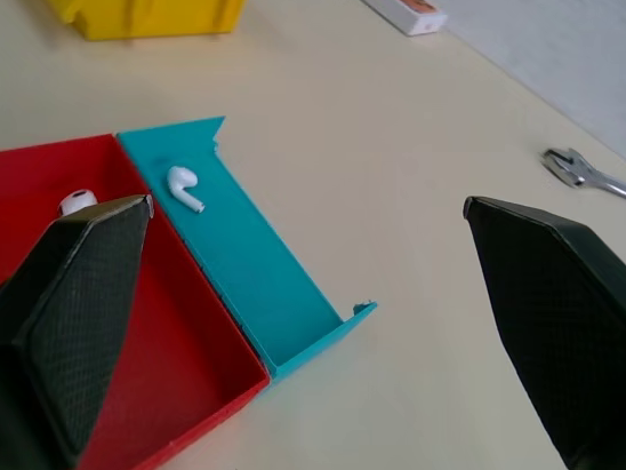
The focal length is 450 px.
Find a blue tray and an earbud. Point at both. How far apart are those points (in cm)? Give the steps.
Blue tray: at (254, 253), depth ~ 26.7 cm
Earbud: at (179, 178), depth ~ 26.3 cm
Gap across the image ~ 6.1 cm
Depth gap = 26.7 - 26.3 = 0.4 cm
Straight-line distance = sqrt(gap across the image**2 + depth gap**2) = sqrt(6.1**2 + 0.4**2) = 6.1 cm
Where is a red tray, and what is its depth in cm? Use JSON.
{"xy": [187, 369], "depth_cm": 20.6}
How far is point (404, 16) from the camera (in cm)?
66.4
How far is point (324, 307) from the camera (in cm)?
26.2
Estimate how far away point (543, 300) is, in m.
0.073
